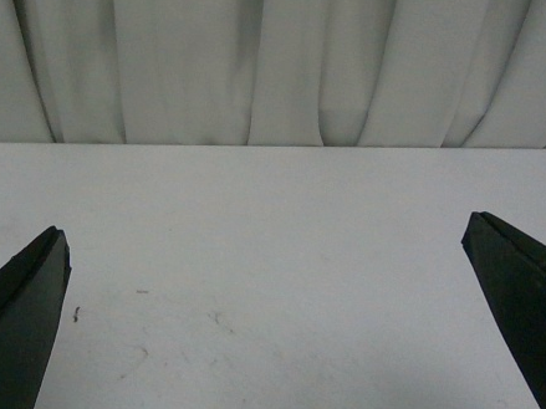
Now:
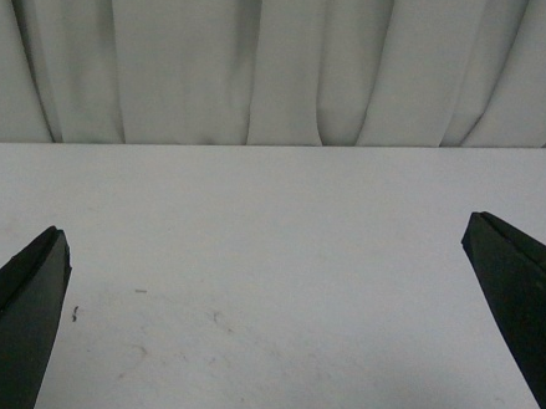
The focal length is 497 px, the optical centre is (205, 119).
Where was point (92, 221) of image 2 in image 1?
[93, 222]
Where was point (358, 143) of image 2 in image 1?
[360, 144]
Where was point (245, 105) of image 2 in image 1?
[246, 105]
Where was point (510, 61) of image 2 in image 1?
[512, 62]
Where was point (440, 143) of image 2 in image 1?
[442, 144]
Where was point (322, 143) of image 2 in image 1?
[324, 144]
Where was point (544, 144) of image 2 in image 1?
[545, 145]
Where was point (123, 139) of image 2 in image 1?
[124, 139]
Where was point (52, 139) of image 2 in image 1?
[53, 139]
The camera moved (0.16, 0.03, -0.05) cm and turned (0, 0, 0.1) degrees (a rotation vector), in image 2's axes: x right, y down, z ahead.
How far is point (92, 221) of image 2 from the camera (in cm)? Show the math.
Same point in image 1: (93, 222)
Lens distortion: small
Corrected for the turn = (93, 222) rotated by (0, 0, -0.1) degrees = (93, 222)
Shift in x = 93 - 92 = 1 px, too small to triangulate
Estimated depth ≈ 48.7 cm
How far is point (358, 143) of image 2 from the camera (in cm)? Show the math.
Same point in image 1: (360, 144)
Lens distortion: small
Corrected for the turn = (360, 144) rotated by (0, 0, -0.1) degrees = (360, 144)
Shift in x = 360 - 358 = 2 px, too small to triangulate
Estimated depth ≈ 58.9 cm
